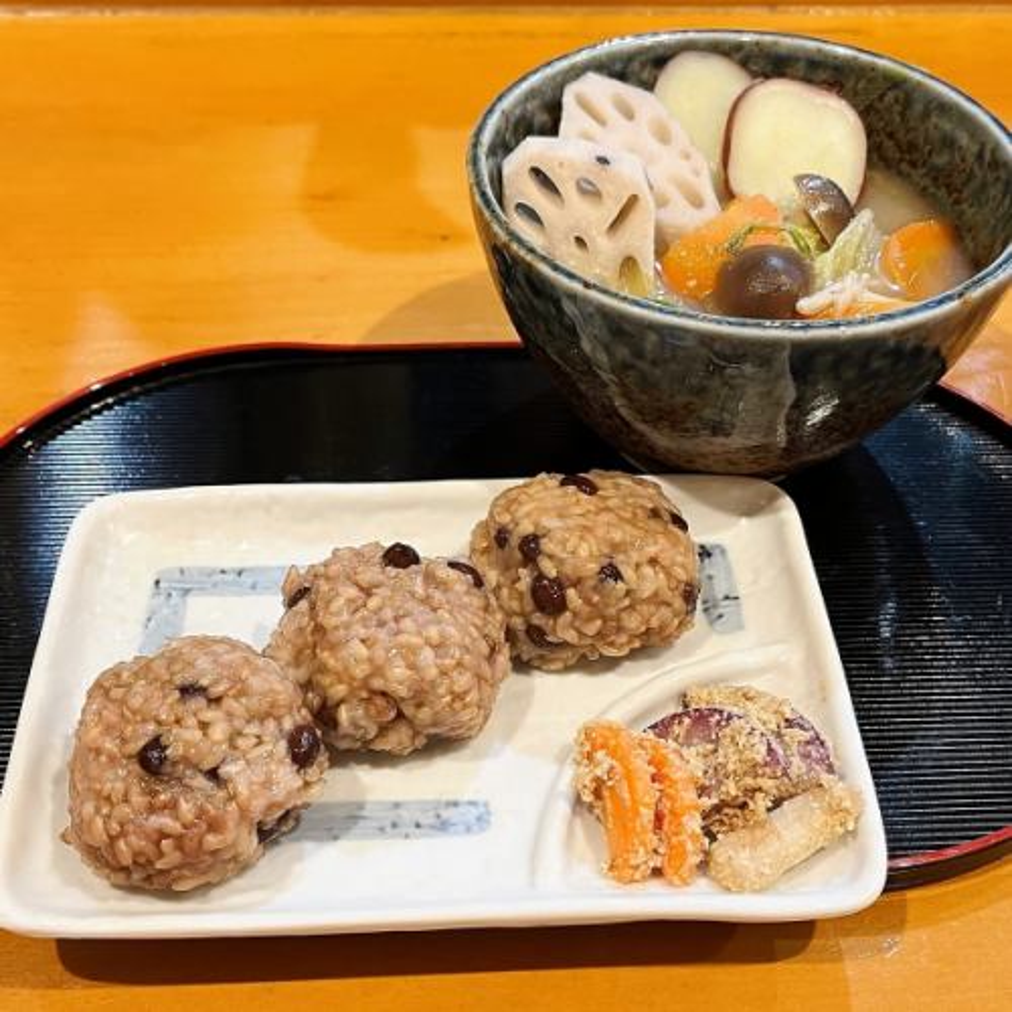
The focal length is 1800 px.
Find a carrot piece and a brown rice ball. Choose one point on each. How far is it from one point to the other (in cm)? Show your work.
Carrot piece: at (620, 796), depth ≈ 36.6 cm
Brown rice ball: at (189, 764), depth ≈ 35.2 cm
Offset in the image plane ≈ 8.6 cm
Depth offset = 36.6 − 35.2 = 1.4 cm
Distance = √(offset in the image plane² + depth offset²) = √(8.6² + 1.4²) = 8.7 cm
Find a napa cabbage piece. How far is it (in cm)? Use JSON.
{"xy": [851, 251], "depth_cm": 44.4}
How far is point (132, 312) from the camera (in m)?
0.512
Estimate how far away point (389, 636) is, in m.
0.373
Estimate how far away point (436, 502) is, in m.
0.430
